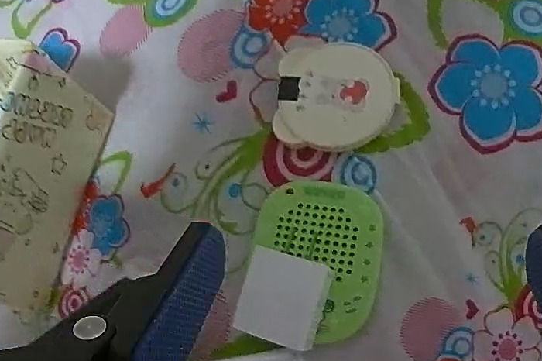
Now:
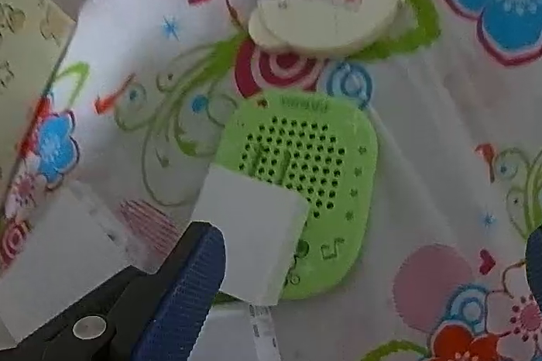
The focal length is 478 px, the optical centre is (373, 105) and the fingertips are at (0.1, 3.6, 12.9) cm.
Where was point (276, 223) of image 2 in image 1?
[307, 288]
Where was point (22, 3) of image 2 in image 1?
[70, 101]
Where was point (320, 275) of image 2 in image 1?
[344, 325]
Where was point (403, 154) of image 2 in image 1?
[403, 229]
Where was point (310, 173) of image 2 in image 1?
[332, 247]
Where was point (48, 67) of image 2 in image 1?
[93, 155]
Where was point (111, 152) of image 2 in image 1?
[159, 230]
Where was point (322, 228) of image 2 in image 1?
[343, 289]
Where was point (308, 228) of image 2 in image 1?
[333, 290]
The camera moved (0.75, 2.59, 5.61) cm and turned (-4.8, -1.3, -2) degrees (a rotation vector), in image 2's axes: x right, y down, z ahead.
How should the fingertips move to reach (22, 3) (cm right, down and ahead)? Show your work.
Same point in image 1: (70, 101)
Lens distortion: too large to triangulate
Depth by eye ≈ 20.7 cm
Right of the camera ≈ -19.4 cm
Down from the camera ≈ -5.6 cm
From the fingertips = (right, down, depth) − fingertips = (-19.4, -5.6, 20.7) − (0.1, 3.6, 12.9) = (-19.5, -9.2, 7.8) cm
Between the fingers? no
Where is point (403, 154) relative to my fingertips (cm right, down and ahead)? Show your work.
Same point in image 1: (403, 229)
Lens distortion: too large to triangulate
Depth by eye ≈ 20.6 cm
Right of the camera = (x − centre x) × depth / focal length = (403 − 373) × 20.6 / 478 = 1.3 cm
Down from the camera = (y − centre y) × depth / focal length = (154 − 105) × 20.6 / 478 = 2.1 cm
From the fingertips = (right, down, depth) − fingertips = (1.3, 2.1, 20.6) − (0.1, 3.6, 12.9) = (1.2, -1.5, 7.7) cm
Between the fingers? no
